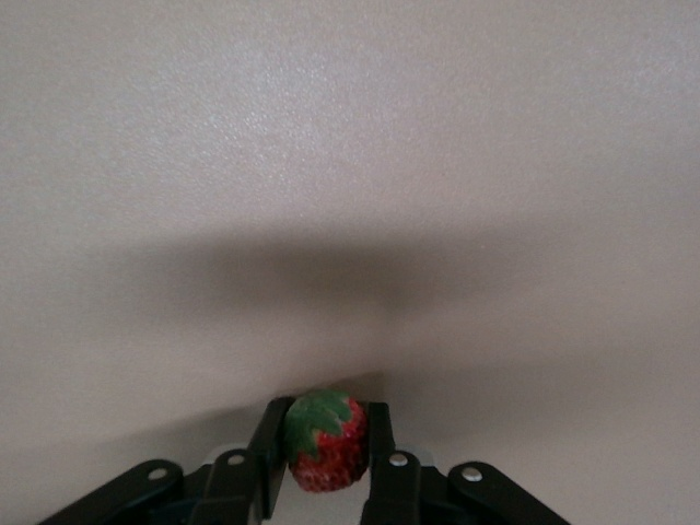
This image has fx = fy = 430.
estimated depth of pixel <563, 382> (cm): 16.0
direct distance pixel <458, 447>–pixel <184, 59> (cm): 16.5
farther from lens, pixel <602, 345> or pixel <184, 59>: pixel <602, 345>
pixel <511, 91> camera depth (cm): 14.1
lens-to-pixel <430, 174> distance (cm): 14.3
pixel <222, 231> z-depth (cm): 14.0
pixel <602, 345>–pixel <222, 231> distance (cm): 14.5
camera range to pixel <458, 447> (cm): 16.0
